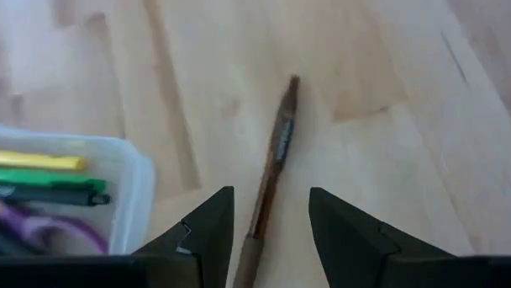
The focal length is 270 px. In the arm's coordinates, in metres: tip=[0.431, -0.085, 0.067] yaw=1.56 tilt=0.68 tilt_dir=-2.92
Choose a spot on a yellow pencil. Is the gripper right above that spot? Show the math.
Yellow pencil: pixel (27, 159)
Going straight down, the gripper lands at: (281, 211)
Gap right in the picture ≈ -0.170 m
Gap up in the picture ≈ 0.035 m
Picture right, in the arm's axes = (cos(yaw), sin(yaw)) = (cos(1.56), sin(1.56)) = (0.011, 1.000)
Picture up, in the arm's axes = (-sin(yaw), cos(yaw)) = (-1.000, 0.011)
Move = gap right × picture right + gap up × picture up = -0.170 × (0.011, 1.000) + 0.035 × (-1.000, 0.011) = (-0.037, -0.170) m
Goal = tip + move = (0.431, -0.085) + (-0.037, -0.170) = (0.394, -0.255) m
Length of the move = √((-0.037)² + (-0.170)²) = 0.174 m
Lined up (within 0.02 m)? 0.174 ≥ 0.02, so no
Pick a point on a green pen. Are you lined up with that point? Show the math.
Green pen: pixel (34, 175)
Going straight down, the gripper lands at: (281, 211)
Gap right in the picture ≈ -0.163 m
Gap up in the picture ≈ 0.024 m
Picture right, in the arm's axes = (cos(yaw), sin(yaw)) = (cos(1.56), sin(1.56)) = (0.011, 1.000)
Picture up, in the arm's axes = (-sin(yaw), cos(yaw)) = (-1.000, 0.011)
Move = gap right × picture right + gap up × picture up = -0.163 × (0.011, 1.000) + 0.024 × (-1.000, 0.011) = (-0.026, -0.163) m
Goal = tip + move = (0.431, -0.085) + (-0.026, -0.163) = (0.405, -0.248) m
Length of the move = √((-0.026)² + (-0.163)²) = 0.165 m
Lined up (within 0.02 m)? 0.165 ≥ 0.02, so no
